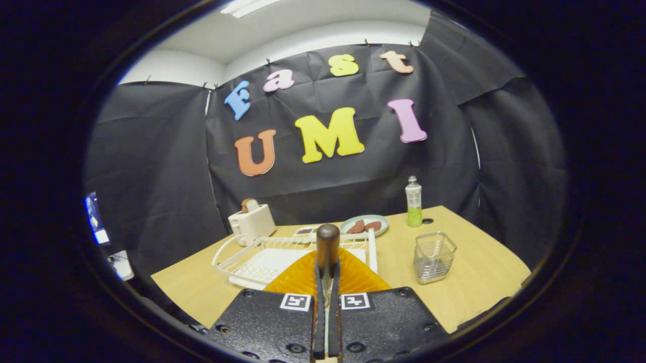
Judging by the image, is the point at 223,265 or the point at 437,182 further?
the point at 437,182

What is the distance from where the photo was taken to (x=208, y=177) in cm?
96.0

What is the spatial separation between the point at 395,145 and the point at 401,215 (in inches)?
16.77

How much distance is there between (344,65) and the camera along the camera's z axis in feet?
2.674

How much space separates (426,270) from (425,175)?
2.348ft

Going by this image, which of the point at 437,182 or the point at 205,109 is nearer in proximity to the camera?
the point at 437,182

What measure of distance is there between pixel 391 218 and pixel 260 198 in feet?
2.558

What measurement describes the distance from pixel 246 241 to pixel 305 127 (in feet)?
2.488

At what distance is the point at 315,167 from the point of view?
90.8 cm

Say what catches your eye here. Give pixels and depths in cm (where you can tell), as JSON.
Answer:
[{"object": "pale green dish", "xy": [365, 226], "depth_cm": 67.5}, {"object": "orange ribbed plate", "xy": [354, 275]}, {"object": "green bottle", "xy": [413, 202], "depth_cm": 54.3}, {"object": "white wire dish rack", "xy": [262, 259]}, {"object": "light wooden table", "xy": [485, 272]}, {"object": "wire basket", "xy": [433, 256]}]

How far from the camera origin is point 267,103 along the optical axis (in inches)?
35.87

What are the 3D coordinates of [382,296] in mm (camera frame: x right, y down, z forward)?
(29, 67, 62)

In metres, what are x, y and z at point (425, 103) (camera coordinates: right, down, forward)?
(0.597, -0.575, 0.735)

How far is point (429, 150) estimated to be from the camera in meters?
0.774

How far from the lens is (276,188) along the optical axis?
957 mm

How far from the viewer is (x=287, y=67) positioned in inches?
34.08

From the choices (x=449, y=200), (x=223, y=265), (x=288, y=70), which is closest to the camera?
(x=223, y=265)

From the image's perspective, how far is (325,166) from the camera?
899 millimetres
